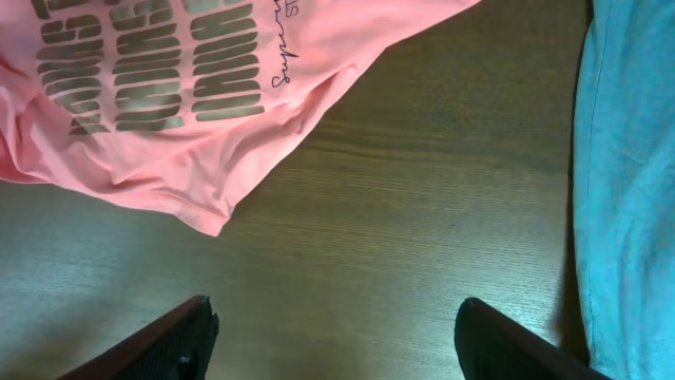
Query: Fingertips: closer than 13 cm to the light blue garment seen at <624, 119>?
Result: no
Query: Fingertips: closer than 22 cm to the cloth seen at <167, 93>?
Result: no
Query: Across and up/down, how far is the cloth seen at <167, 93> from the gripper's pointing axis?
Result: 15.1 cm to the left, 2.3 cm up
